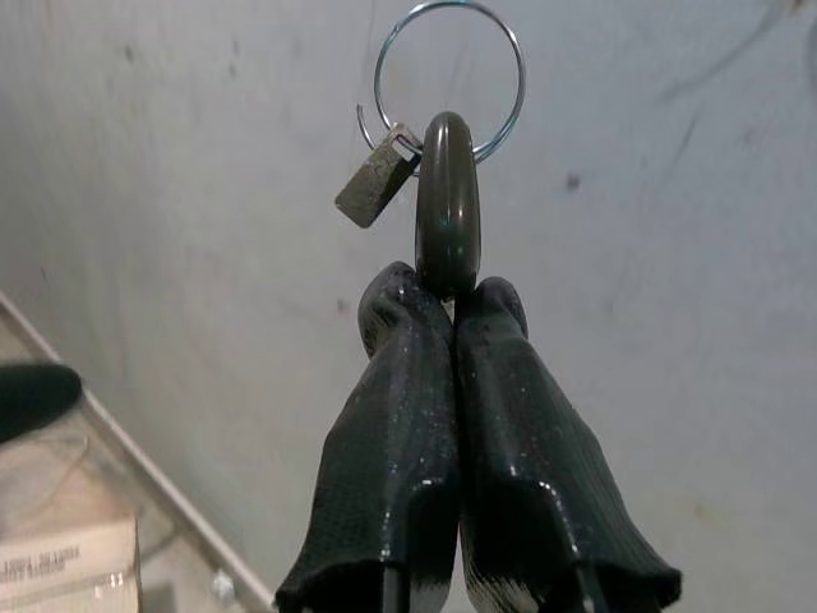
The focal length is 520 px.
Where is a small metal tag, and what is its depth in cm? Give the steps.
Pixel: (370, 190)
Edge pixels: (348, 217), (413, 135)
Apparent span = sqrt((413 - 348)**2 + (217 - 135)**2) = 105 px
Real span ~ 2.2 cm
Distance from the camera = focal length * real span / apparent span = 520 * 2.2 / 105 = 10.9 cm
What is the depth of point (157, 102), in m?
0.674
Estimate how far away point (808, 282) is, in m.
0.274
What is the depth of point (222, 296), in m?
0.685
